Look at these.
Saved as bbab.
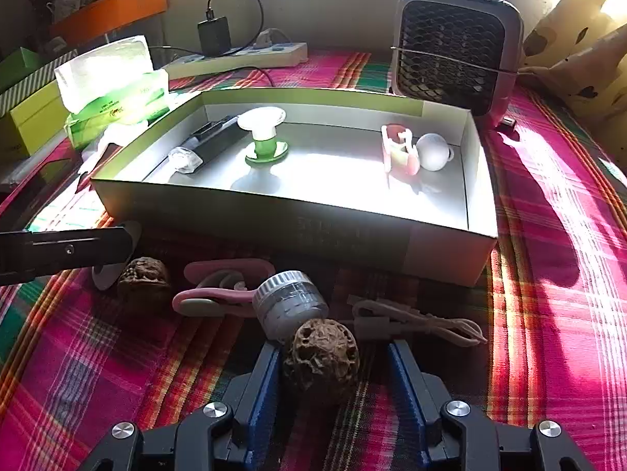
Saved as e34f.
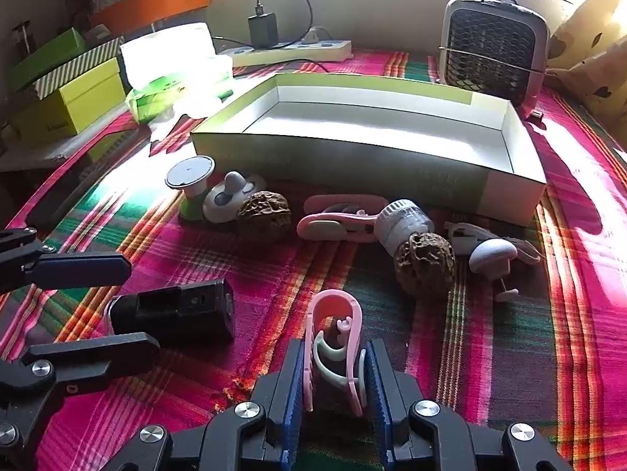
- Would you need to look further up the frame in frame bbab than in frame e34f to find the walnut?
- No.
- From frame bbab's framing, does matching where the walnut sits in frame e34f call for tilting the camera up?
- No.
